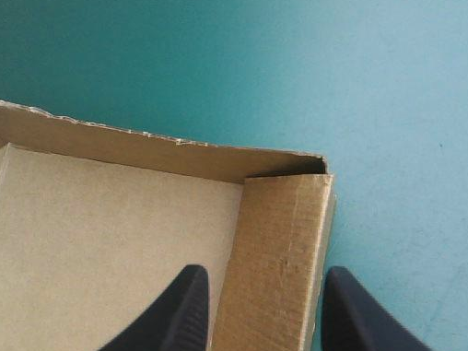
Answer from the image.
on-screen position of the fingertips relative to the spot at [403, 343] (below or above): above
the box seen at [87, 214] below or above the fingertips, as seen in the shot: above
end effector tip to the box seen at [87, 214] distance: 25.0 cm
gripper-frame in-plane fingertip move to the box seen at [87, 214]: left by 12.9 cm; down by 7.1 cm
